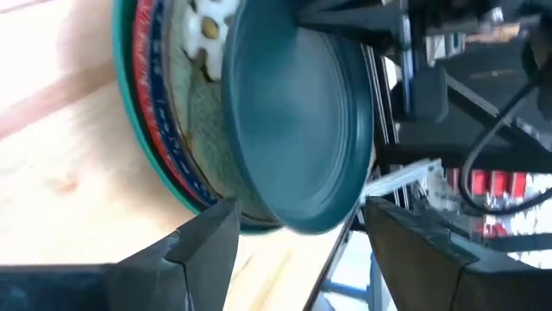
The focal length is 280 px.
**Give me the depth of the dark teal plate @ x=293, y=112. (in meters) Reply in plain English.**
The dark teal plate @ x=293, y=112 appears at a camera distance of 0.224 meters.

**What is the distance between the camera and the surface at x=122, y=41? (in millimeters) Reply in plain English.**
In this image, the depth of the surface at x=122, y=41 is roughly 125 millimeters.

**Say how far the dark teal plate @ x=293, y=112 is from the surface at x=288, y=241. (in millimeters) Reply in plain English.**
Measured point to point, the dark teal plate @ x=293, y=112 and the surface at x=288, y=241 are 144 millimeters apart.

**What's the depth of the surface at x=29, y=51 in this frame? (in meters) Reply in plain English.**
In camera coordinates, the surface at x=29, y=51 has a depth of 0.126 meters.

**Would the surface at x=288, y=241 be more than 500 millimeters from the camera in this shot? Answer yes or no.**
No

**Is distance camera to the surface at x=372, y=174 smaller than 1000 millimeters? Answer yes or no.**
Yes

